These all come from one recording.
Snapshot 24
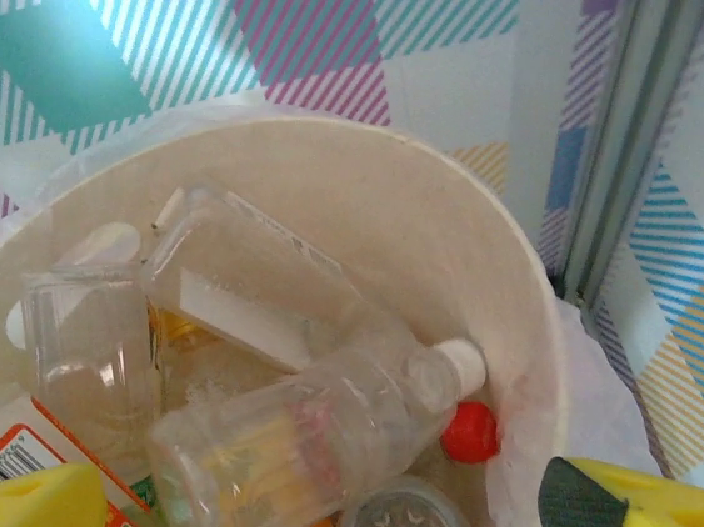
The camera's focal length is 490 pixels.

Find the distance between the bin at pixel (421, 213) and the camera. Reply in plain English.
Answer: 235 millimeters or so.
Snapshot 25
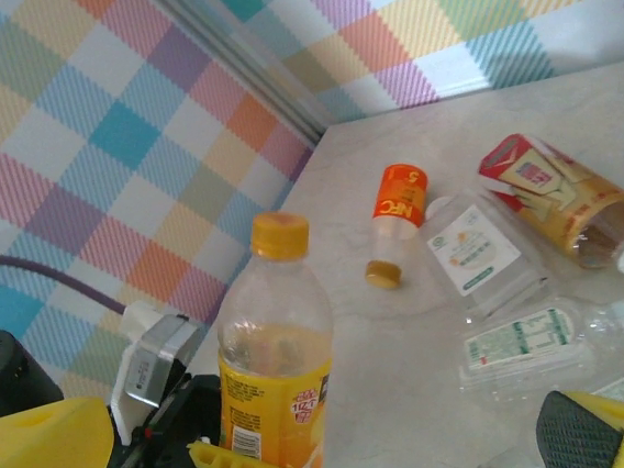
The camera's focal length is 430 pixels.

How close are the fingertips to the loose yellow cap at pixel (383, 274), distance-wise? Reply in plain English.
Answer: Around 393 millimeters, I'd say.
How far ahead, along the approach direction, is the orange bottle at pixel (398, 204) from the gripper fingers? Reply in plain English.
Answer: The orange bottle at pixel (398, 204): 403 millimeters.
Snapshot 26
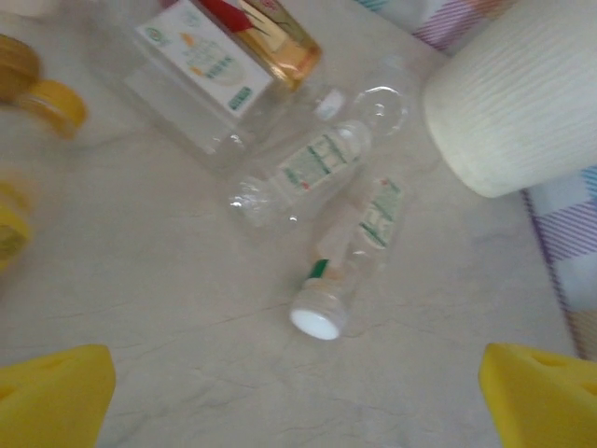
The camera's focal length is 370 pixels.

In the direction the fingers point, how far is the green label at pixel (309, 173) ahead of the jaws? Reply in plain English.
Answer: The green label at pixel (309, 173): 191 millimeters.
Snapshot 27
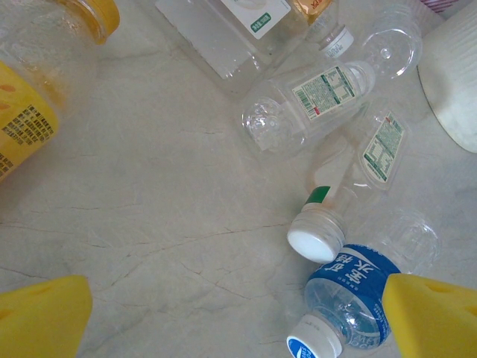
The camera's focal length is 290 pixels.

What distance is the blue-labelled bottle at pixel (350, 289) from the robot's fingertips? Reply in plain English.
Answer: It's 132 millimeters.
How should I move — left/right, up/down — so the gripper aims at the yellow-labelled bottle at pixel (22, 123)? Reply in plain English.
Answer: Adjust 96 millimeters left and 38 millimeters up.
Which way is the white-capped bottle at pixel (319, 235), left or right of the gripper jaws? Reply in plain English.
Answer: Right, that's it.
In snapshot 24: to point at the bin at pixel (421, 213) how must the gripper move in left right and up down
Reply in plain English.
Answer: Go 49 millimeters right and 7 millimeters up.
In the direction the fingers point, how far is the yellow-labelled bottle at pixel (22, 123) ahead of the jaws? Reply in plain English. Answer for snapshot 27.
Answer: It's 60 millimeters.
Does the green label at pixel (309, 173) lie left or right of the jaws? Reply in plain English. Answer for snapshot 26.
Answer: It's right for the green label at pixel (309, 173).
